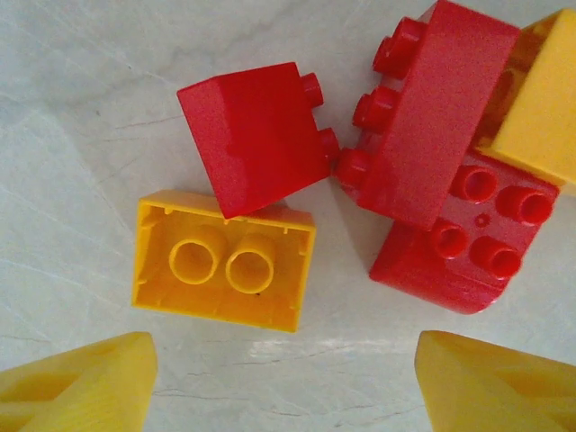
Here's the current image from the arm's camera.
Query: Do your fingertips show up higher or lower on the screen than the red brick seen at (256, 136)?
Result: Lower.
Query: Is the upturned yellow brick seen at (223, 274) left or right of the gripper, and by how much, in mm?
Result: Left: 18 millimetres.
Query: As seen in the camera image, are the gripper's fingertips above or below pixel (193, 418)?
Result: Above.
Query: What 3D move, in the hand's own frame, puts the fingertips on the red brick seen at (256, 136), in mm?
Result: Left: 7 millimetres, up: 53 millimetres and forward: 16 millimetres.
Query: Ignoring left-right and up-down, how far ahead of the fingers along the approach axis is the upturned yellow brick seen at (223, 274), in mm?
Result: 19 millimetres.
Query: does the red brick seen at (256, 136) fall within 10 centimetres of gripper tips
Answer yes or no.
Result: Yes.
